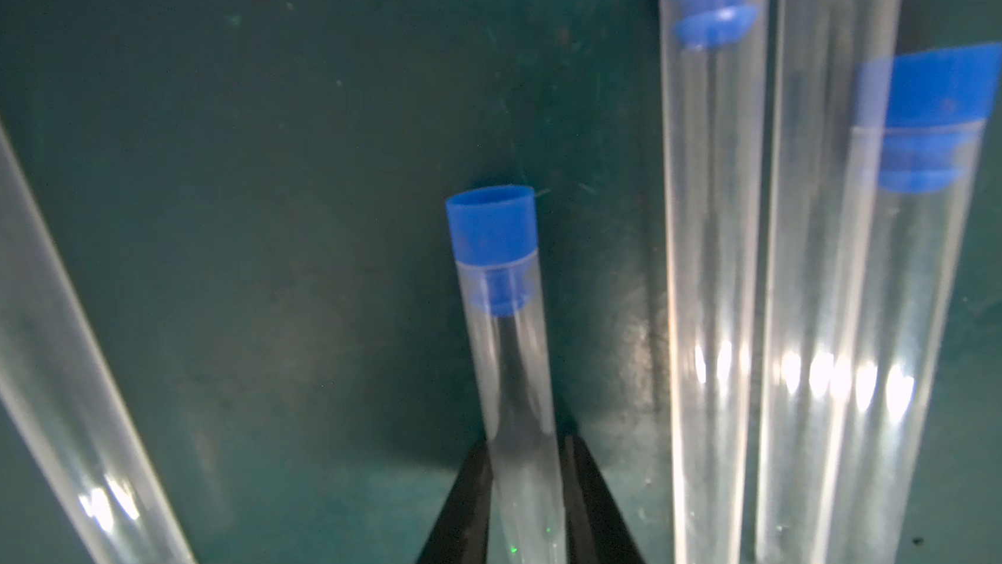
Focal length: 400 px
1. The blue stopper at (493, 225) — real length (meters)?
Around 0.023 m long.
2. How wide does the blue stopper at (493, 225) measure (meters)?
I'd estimate 0.015 m.
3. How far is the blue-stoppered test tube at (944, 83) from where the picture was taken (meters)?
I'd say 0.065 m.
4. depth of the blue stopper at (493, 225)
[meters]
0.070 m.
